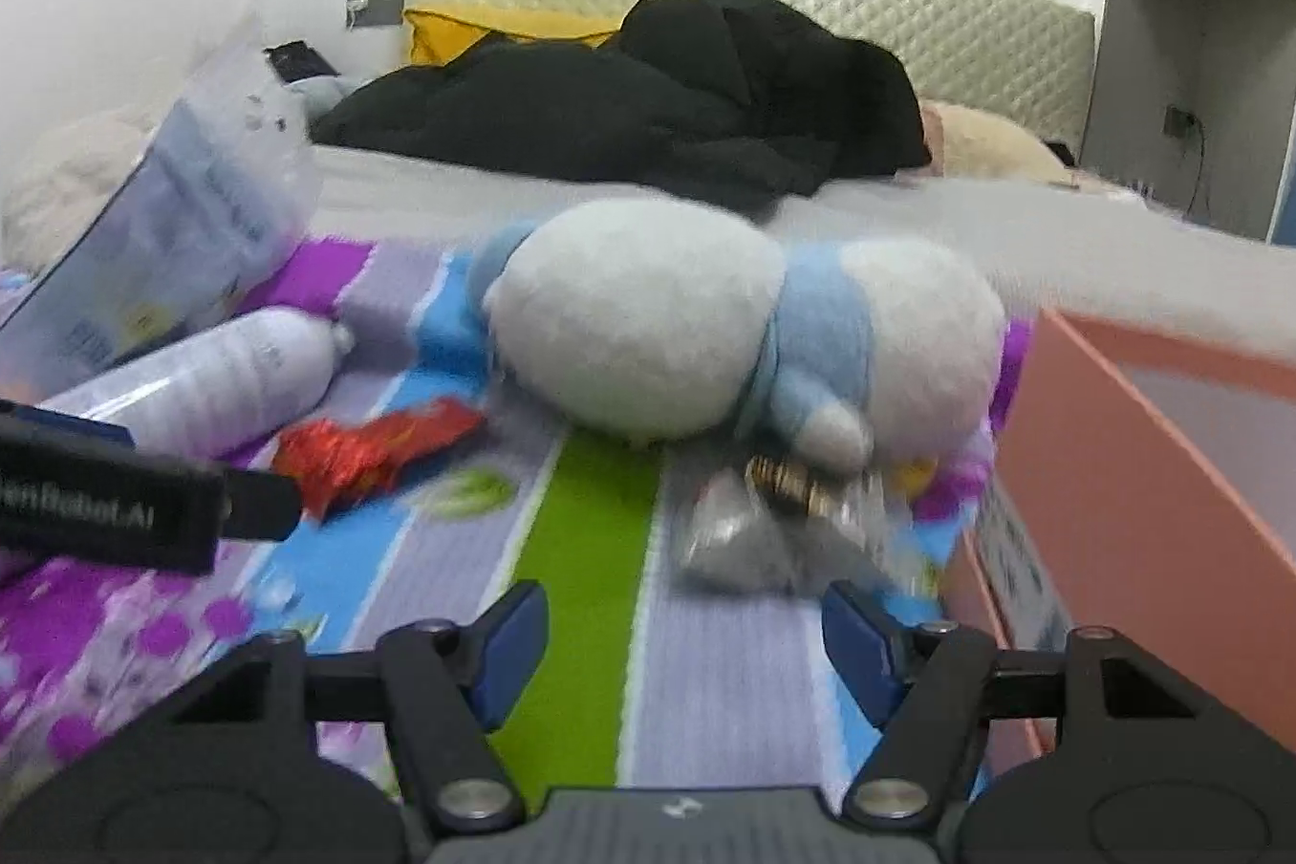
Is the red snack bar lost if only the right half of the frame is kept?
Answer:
yes
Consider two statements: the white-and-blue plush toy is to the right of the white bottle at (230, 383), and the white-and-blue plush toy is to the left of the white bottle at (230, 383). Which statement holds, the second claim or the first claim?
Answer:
the first claim
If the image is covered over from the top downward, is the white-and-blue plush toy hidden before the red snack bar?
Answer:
yes
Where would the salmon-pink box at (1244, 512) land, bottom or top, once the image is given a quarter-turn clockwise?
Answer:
bottom
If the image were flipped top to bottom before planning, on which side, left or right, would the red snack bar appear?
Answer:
left
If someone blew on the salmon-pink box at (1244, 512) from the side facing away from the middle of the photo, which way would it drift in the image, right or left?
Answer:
left
